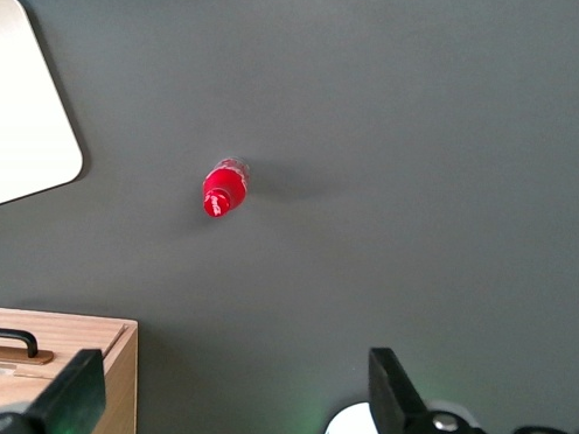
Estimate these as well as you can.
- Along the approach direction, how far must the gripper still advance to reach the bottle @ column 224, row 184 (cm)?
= 36.1
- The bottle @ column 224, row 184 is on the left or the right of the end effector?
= left
